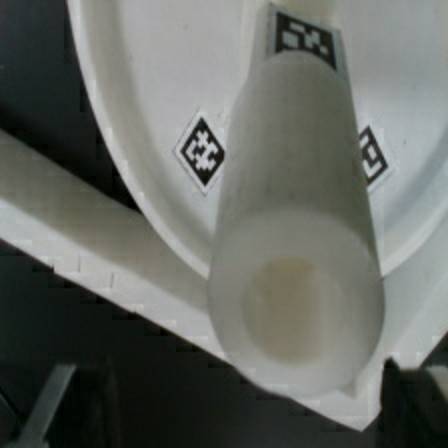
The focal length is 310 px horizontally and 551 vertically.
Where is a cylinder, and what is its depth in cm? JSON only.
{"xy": [297, 299], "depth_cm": 9.4}
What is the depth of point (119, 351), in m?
0.27
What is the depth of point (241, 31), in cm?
15.5
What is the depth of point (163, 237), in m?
0.20
